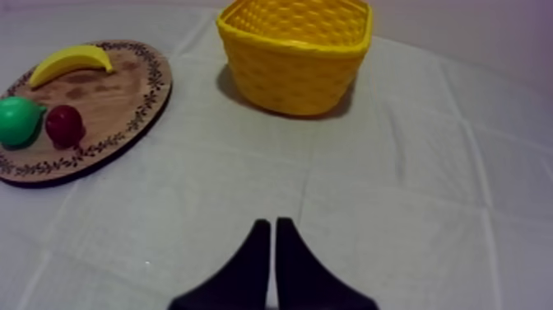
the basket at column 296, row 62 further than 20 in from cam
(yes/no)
no
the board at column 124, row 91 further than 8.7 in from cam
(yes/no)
yes
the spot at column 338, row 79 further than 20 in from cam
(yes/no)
no
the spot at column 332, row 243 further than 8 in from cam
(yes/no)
yes
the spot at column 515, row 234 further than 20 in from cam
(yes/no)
no
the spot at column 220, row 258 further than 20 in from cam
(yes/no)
no
